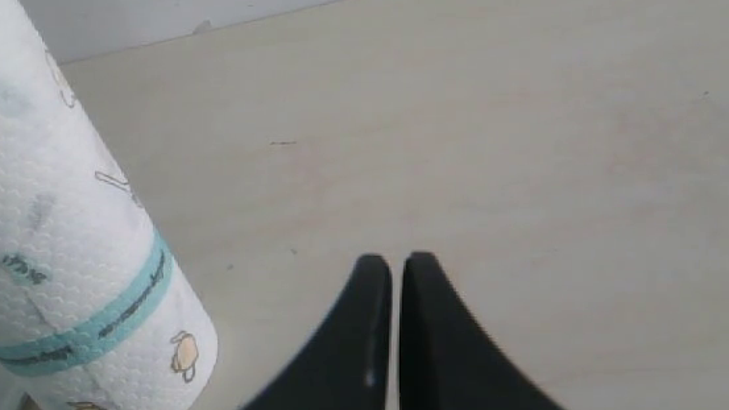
[request] how much further does the gripper need to advance to be level with the paper towel roll at (x=94, y=315)
Report lengths in m. Round it.
[reply] Something like 0.13 m.
[request] Figure out whether the paper towel roll at (x=94, y=315) lies left or right of the hand.
[reply] It's left for the paper towel roll at (x=94, y=315).
[request] Based on the wrist camera, what up or down move of the end effector aligns it with the paper towel roll at (x=94, y=315) (m)? Round it.
[reply] Move 0.10 m down.
